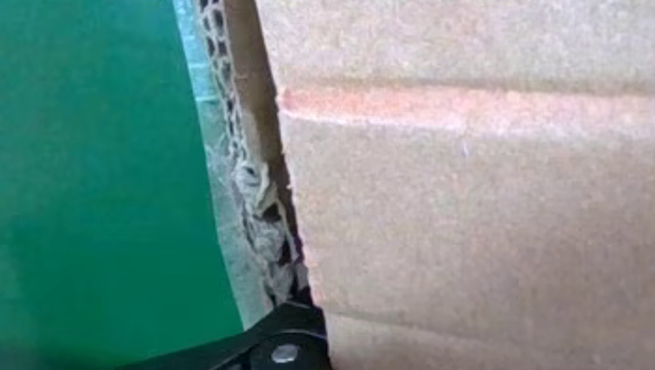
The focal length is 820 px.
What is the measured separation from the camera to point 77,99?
1250 millimetres

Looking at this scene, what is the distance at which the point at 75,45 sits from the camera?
1206 mm

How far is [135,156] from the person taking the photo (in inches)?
49.17

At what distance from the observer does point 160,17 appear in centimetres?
112.5

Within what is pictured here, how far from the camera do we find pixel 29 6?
47.70 inches

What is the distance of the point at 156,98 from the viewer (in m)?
1.184

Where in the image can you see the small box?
(504, 232)

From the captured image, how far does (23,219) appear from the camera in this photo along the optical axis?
1418 millimetres

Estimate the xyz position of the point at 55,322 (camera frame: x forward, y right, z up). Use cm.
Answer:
(150.7, -46.2, -24.2)

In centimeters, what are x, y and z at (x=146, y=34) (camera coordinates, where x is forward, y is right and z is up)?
(114.6, -23.1, 19.8)

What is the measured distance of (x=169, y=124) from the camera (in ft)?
3.921
